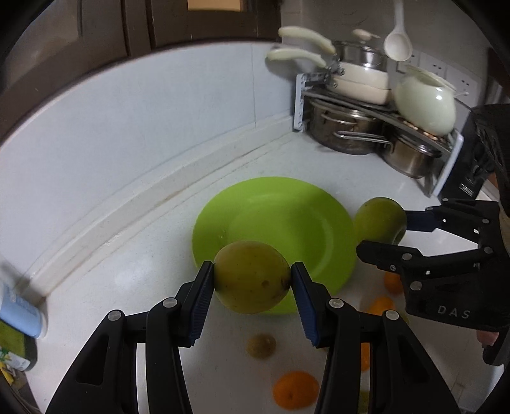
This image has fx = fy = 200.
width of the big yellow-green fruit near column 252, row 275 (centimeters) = 4
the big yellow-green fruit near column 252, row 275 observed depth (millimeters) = 98
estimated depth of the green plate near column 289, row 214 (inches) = 11
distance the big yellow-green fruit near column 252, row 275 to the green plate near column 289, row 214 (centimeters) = 20
